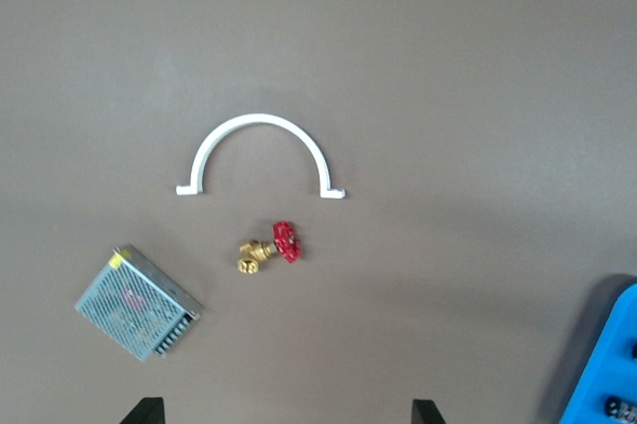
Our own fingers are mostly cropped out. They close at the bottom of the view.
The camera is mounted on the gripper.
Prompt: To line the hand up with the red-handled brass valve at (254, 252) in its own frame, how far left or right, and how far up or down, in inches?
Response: Left: 2.5 in / up: 1.8 in

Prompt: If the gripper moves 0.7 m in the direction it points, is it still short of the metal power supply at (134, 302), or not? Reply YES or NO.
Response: NO

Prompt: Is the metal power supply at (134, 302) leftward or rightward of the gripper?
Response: Left

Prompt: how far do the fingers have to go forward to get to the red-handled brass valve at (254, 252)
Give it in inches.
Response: 13.5 in

